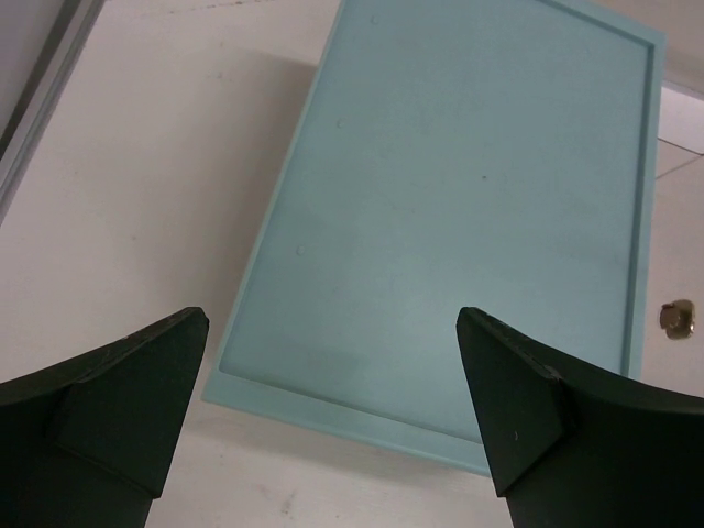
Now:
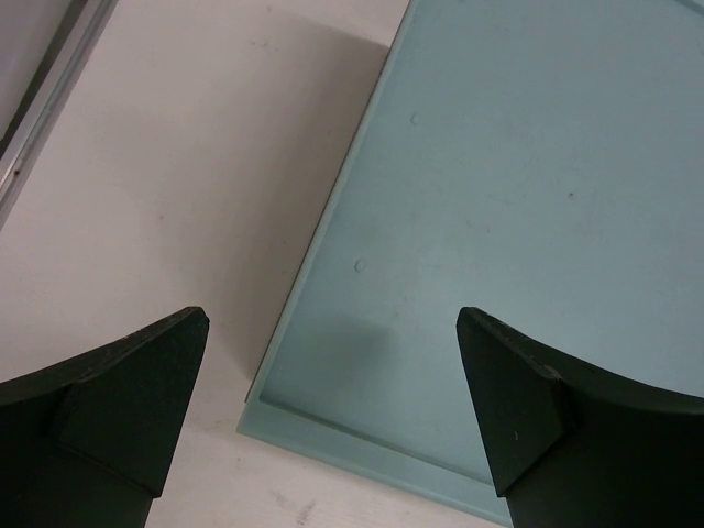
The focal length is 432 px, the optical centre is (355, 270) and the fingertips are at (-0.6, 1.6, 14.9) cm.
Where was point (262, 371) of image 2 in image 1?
[220, 345]
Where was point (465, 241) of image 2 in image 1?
[394, 224]
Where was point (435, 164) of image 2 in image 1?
[361, 160]
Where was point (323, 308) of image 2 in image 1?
[271, 289]
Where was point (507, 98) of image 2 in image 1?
[420, 99]
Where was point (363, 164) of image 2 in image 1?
[298, 165]
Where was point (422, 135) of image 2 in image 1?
[349, 136]
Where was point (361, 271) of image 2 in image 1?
[302, 254]
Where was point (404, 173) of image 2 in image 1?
[335, 169]
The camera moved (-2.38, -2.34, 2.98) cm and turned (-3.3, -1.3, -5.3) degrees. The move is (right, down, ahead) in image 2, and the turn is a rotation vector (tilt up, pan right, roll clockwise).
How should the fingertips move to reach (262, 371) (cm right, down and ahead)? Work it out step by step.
Match in image 1: (220, 345)
Lens distortion: small
Corrected for the turn = (220, 345) rotated by (3.3, 1.3, 5.3) degrees = (227, 307)
Disparity in y = 307 - 371 = -64 px
Pixels from centre = 307 - 270 = 37 px
Depth = (focal length * move down - pixels from centre * move ahead) / disparity = (432 * (-2.34) - 37 * 2.98) / (-64) = (-1010.88 - 110.26) / (-64) = -1121.14 / (-64) = 17.5 cm
Right of the camera = (x - centre x) * depth / focal length = (262 - 355) * 17.5 / 432 = -3.8 cm
Down from the camera = (y - centre y) * depth / focal length = (371 - 270) * 17.5 / 432 = 4.1 cm
Offset = (right, down, depth) - fingertips = (-3.8, 4.1, 17.5) - (-0.6, 1.6, 14.9) = (-3.2, 2.5, 2.6) cm
Between the fingers? no
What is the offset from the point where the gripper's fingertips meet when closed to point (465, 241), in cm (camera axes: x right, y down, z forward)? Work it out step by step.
Match in image 1: (394, 224)
Lens distortion: small
Corrected for the turn = (394, 224) rotated by (3.3, 1.3, 5.3) degrees = (410, 203)
Disparity in x = 410 - 465 = -55 px
Pixels from centre = 410 - 355 = 55 px
Depth = (focal length * move right - pixels from centre * move ahead) / disparity = (432 * (-2.38) - 55 * 2.98) / (-55) = (-1028.16 - 163.9) / (-55) = -1192.06 / (-55) = 21.7 cm
Right of the camera = (x - centre x) * depth / focal length = (465 - 355) * 21.7 / 432 = 5.5 cm
Down from the camera = (y - centre y) * depth / focal length = (241 - 270) * 21.7 / 432 = -1.5 cm
Offset = (right, down, depth) - fingertips = (5.5, -1.5, 21.7) - (-0.6, 1.6, 14.9) = (6.1, -3.1, 6.8) cm
Between the fingers? no
